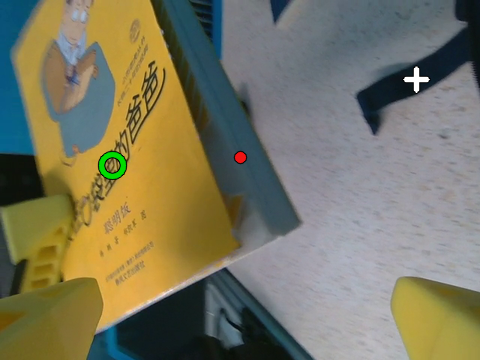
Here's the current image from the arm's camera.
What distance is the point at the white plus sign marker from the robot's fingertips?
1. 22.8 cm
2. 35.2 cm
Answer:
1
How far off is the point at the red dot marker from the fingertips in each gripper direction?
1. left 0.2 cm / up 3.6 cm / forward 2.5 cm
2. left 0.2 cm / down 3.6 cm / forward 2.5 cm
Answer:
1
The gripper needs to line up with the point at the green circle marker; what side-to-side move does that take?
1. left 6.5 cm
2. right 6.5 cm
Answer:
1
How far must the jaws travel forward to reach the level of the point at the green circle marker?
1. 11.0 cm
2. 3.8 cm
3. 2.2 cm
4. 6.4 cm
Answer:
4
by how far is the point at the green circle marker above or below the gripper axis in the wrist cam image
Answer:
Up 1.6 cm.
